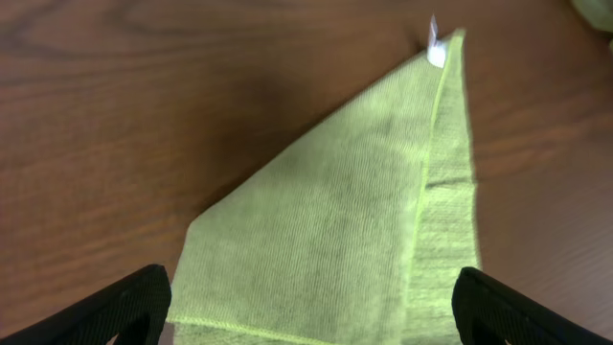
### Need depth of the cloth at [327, 254] from the camera.
(a) 0.36 m
(b) 0.10 m
(c) 0.15 m
(d) 0.23 m
(d) 0.23 m

### So if I just push forward from here, do I pass within 0.05 m of the cloth at [327, 254]?
(a) Yes
(b) No
(b) No

